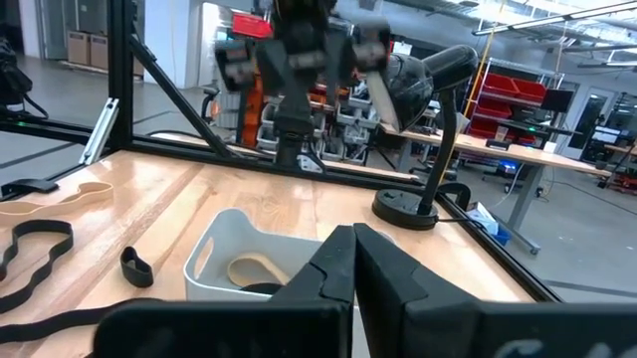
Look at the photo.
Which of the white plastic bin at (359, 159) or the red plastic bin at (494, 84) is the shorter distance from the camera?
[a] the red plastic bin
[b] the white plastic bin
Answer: b
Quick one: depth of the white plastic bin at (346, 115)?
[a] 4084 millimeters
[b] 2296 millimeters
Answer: b
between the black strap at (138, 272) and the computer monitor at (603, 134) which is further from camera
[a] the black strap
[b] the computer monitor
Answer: b
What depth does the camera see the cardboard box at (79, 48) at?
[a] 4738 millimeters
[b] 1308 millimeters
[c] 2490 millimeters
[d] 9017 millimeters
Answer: a
